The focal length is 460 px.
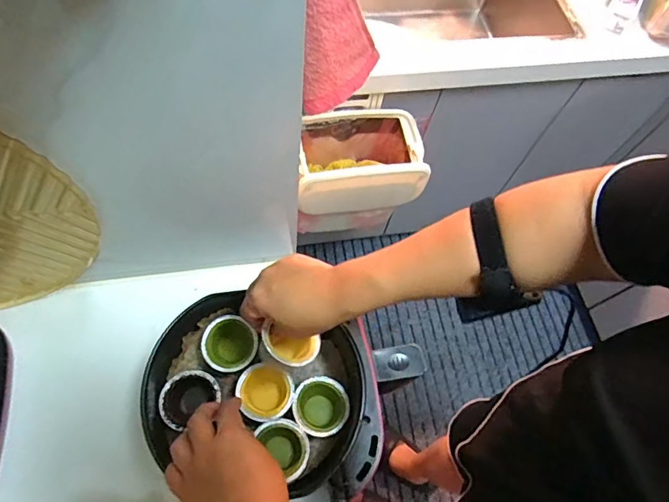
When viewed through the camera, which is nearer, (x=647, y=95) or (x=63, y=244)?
(x=63, y=244)

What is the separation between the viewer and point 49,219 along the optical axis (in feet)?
1.462

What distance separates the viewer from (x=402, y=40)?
4.217ft

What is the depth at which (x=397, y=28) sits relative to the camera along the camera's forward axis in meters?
1.270

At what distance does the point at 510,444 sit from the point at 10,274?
565mm

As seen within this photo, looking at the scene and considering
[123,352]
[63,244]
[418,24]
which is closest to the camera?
[63,244]

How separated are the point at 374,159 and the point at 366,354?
65.0cm

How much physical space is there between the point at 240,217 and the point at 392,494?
3.204 feet

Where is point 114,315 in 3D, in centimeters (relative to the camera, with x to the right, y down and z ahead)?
(-28.6, 8.4, 59.1)

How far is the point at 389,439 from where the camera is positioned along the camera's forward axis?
1290 mm

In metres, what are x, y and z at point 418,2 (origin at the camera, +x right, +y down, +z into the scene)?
(0.244, -0.727, 1.334)

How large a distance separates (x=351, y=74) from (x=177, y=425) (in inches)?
15.74

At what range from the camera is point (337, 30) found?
37.6cm

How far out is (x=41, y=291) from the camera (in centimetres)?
57.8

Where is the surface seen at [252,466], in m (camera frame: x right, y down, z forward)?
(-0.066, 0.172, 0.367)

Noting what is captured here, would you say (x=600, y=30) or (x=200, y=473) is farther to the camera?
(x=600, y=30)

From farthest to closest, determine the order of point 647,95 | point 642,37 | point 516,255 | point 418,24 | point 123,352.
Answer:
point 418,24 > point 647,95 > point 642,37 > point 123,352 > point 516,255

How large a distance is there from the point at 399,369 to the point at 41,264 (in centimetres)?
42.3

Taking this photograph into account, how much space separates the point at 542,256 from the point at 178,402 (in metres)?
0.406

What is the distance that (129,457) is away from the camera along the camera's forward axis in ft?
1.728

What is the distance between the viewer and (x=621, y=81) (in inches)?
40.69

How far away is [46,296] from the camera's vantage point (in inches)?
22.93

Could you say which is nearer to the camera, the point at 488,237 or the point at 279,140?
the point at 488,237
